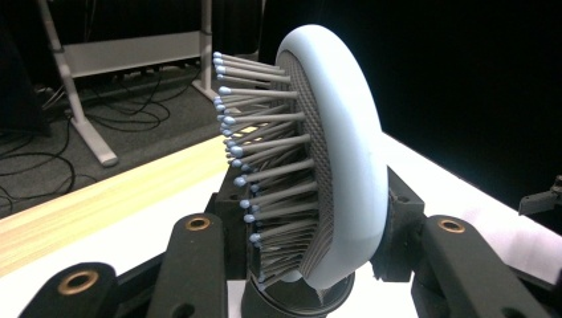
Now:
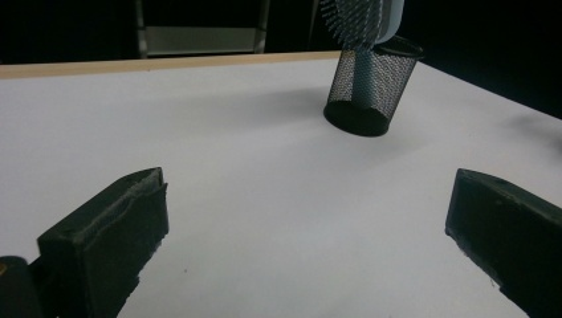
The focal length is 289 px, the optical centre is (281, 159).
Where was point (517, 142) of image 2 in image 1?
hidden
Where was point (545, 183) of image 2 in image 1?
out of view
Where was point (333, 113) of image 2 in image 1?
out of view
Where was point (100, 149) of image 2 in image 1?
out of view
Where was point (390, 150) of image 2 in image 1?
out of view
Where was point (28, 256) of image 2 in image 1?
out of view
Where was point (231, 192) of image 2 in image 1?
out of view
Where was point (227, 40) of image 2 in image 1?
[167, 49]
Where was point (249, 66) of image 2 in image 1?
[153, 213]
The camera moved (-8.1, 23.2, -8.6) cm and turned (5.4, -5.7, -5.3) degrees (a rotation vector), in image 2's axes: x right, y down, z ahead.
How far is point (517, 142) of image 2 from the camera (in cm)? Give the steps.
In image 1: hidden, so can't triangulate
Estimated depth ≈ 40.3 cm
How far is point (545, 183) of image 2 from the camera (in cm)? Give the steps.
In image 1: out of view, so can't triangulate
Estimated depth ≈ 32.6 cm
